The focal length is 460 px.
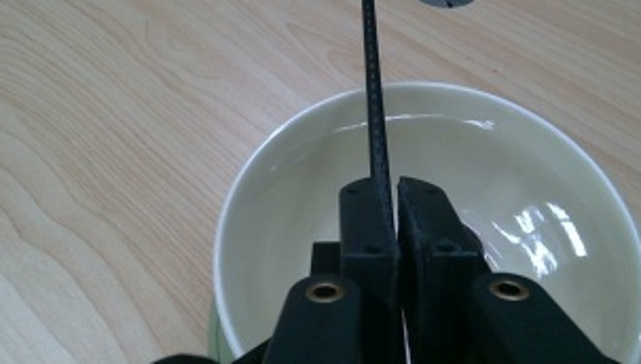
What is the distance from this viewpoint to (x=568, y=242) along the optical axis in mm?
148

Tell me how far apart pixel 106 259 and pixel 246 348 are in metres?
0.124

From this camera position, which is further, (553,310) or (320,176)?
(320,176)

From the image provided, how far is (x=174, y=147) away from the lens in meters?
0.246

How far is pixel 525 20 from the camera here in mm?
285

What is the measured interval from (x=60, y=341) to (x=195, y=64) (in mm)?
165

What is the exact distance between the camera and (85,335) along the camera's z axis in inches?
7.63

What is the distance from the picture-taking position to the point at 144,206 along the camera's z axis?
0.744ft

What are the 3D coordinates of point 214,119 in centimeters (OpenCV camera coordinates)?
(-5.7, -3.4, 25.5)

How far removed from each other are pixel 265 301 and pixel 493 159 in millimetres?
96

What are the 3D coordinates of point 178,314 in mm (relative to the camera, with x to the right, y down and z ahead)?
(-59, 55, 196)

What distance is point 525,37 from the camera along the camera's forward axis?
27.7cm

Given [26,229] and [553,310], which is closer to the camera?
[553,310]

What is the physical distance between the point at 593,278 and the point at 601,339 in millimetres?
20

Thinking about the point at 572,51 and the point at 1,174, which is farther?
the point at 572,51

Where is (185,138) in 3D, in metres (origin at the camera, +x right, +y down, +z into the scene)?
(-0.072, -0.023, 0.249)

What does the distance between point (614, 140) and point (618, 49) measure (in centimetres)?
7.4

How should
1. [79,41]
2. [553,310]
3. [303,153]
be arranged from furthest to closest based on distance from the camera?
[79,41]
[303,153]
[553,310]

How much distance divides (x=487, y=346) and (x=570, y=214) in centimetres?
10.3

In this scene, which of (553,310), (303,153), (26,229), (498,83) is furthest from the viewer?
(498,83)

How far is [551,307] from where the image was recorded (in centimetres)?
6.5

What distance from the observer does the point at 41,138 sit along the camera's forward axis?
255 mm

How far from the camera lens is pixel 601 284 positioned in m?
0.131
